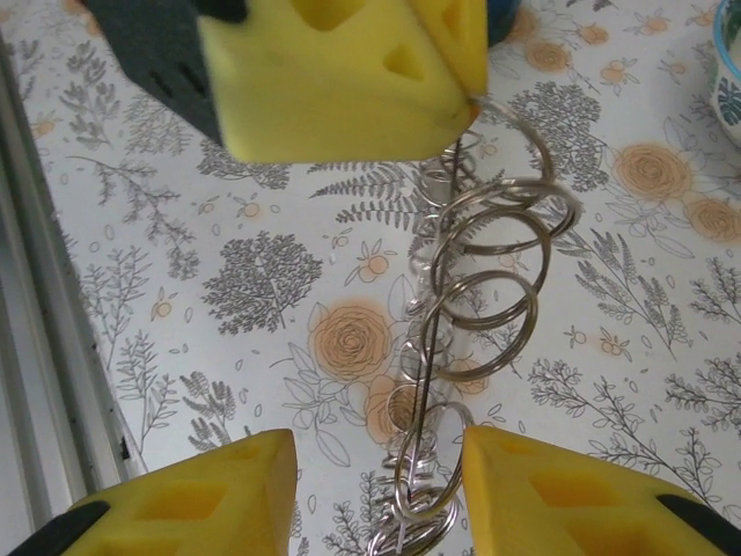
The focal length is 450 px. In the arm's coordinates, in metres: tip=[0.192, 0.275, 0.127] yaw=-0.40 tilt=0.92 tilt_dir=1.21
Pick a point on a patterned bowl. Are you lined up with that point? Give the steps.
Patterned bowl: at (721, 89)
Going straight down, the gripper lands at: (390, 482)
Gap right in the picture ≈ 0.176 m
Gap up in the picture ≈ 0.177 m
Picture right, in the arm's axes = (cos(yaw), sin(yaw)) = (cos(-0.40), sin(-0.40)) = (0.921, -0.389)
Picture up, in the arm's axes = (-sin(yaw), cos(yaw)) = (0.389, 0.921)
Move = gap right × picture right + gap up × picture up = 0.176 × (0.921, -0.389) + 0.177 × (0.389, 0.921) = (0.231, 0.095) m
New position = tip + move = (0.192, 0.275) + (0.231, 0.095) = (0.423, 0.370) m
Distance to move = √(0.231² + 0.095²) = 0.250 m
Lined up (within 0.02 m)? 0.250 ≥ 0.02, so no
